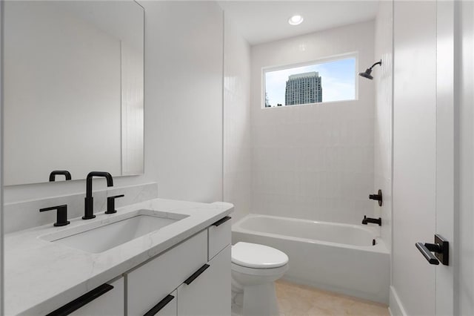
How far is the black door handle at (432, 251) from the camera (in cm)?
65.1
